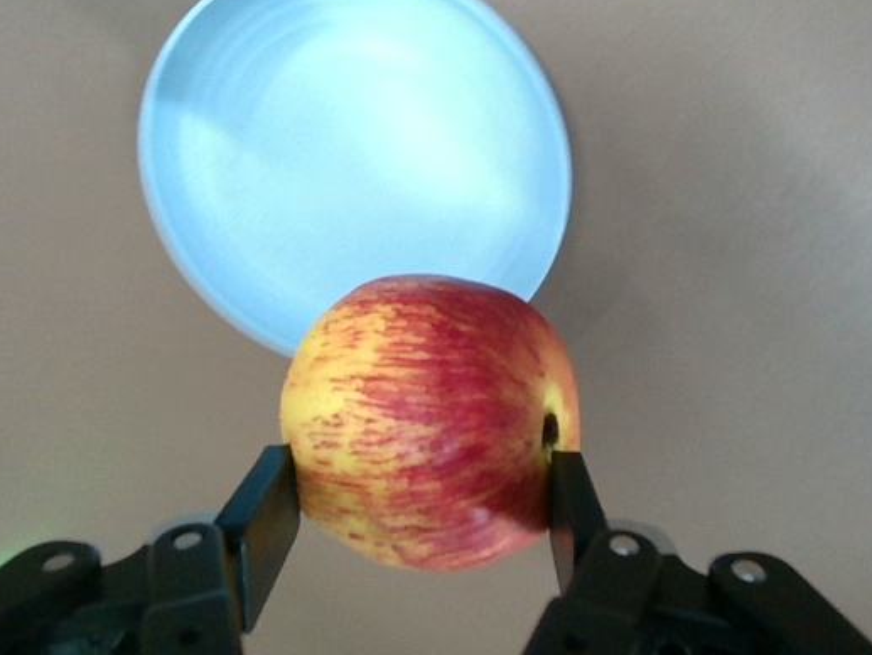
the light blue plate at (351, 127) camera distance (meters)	0.307
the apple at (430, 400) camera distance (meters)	0.133
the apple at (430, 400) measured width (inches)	2.8
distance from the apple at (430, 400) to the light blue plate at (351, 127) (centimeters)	20.1
